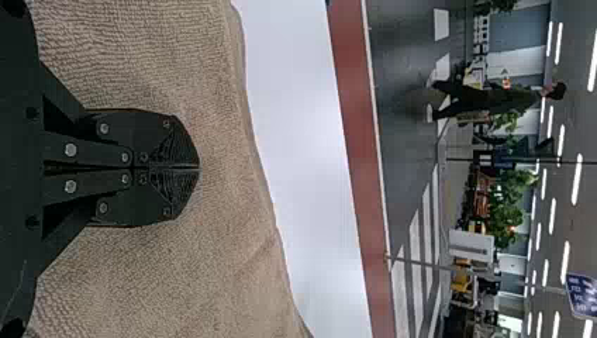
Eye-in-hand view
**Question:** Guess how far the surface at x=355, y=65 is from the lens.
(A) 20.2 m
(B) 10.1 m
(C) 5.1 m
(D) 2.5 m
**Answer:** (D) 2.5 m

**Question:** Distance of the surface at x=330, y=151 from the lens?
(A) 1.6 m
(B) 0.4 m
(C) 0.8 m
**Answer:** (B) 0.4 m

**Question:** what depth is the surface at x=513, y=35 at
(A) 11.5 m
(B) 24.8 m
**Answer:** (A) 11.5 m

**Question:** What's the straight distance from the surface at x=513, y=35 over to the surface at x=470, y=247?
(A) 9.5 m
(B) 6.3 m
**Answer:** (A) 9.5 m

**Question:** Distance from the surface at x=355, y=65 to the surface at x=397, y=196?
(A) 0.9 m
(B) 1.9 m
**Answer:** (B) 1.9 m

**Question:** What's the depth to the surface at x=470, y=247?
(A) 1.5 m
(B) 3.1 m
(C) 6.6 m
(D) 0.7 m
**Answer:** (C) 6.6 m

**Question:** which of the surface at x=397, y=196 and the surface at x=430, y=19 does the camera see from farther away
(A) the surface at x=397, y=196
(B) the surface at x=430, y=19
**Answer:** (B) the surface at x=430, y=19

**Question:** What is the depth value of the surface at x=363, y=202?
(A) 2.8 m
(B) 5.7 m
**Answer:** (A) 2.8 m

